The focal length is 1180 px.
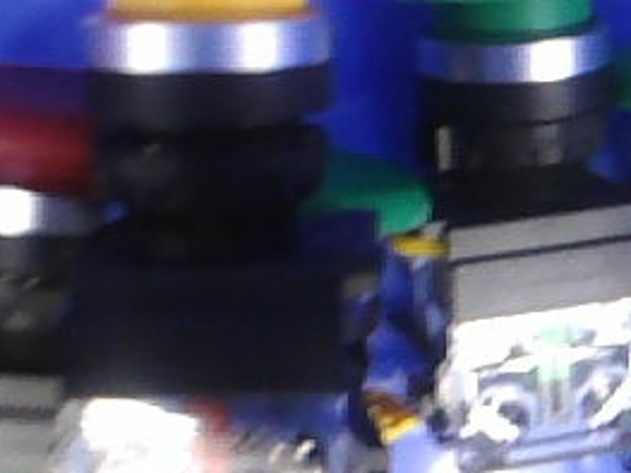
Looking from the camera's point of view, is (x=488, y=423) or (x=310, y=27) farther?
(x=488, y=423)

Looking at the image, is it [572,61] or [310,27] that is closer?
[310,27]

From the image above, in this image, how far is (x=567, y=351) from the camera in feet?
0.57

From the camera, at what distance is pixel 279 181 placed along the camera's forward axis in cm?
13.0

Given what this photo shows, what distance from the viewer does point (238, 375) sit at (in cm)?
13.1

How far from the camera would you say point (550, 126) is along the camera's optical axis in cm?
16.5

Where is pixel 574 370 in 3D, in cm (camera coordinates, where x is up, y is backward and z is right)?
(-1.9, -17.5, 3.8)

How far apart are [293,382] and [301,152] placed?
0.03 meters

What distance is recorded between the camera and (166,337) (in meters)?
0.13

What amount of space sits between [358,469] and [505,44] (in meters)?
0.06

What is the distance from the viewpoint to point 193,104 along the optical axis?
0.13 metres

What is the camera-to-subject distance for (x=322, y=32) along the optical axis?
13.0cm

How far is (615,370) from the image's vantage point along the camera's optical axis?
176 millimetres

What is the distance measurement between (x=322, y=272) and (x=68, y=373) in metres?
0.03

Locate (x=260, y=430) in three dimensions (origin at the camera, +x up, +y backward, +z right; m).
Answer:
(-0.022, -0.134, -0.006)

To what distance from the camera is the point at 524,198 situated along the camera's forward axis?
0.17m

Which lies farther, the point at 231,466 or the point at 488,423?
the point at 488,423

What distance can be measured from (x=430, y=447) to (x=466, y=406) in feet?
0.12

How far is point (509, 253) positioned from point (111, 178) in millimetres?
62

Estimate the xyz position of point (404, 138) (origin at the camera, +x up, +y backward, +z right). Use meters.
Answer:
(0.016, -0.189, 0.014)

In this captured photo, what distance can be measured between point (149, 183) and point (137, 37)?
0.053 ft
